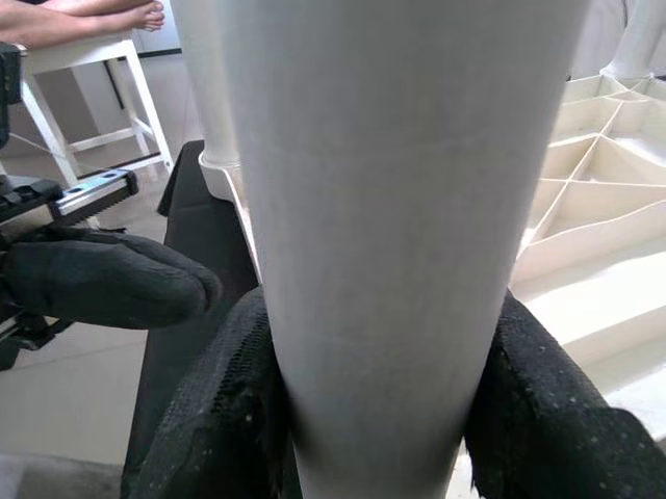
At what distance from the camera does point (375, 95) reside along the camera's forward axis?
43 millimetres

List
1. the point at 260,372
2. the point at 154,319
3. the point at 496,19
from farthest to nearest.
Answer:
the point at 154,319, the point at 260,372, the point at 496,19

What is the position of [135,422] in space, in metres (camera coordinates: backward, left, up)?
(-0.235, 0.109, -0.100)

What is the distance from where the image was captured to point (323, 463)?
0.070 metres

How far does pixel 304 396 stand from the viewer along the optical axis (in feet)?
0.204

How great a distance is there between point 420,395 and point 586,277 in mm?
226

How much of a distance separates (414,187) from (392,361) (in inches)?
0.87

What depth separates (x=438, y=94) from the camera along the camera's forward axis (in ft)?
0.140

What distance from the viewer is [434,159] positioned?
0.154 feet

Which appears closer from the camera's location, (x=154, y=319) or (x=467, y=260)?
(x=467, y=260)

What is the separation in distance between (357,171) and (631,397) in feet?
0.648

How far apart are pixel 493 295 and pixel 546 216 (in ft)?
0.766

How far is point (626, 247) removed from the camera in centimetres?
25.2

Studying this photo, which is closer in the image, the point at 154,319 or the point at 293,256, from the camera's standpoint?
the point at 293,256

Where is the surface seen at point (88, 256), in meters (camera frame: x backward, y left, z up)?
(-0.143, 0.082, -0.004)

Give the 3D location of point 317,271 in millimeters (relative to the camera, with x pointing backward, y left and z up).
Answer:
(-51, 1, -3)

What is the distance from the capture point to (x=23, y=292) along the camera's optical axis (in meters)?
0.144

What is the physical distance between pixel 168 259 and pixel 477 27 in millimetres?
136

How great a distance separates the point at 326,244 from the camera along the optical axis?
5.1cm

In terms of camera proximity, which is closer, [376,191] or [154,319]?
[376,191]

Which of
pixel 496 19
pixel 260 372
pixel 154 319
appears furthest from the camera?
pixel 154 319

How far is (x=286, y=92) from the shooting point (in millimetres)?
47
